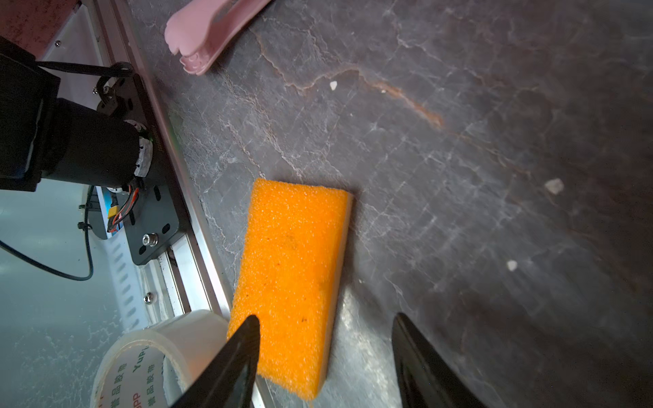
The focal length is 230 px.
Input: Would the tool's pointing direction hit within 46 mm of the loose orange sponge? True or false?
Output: True
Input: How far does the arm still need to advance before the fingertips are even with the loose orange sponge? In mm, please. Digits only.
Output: 48
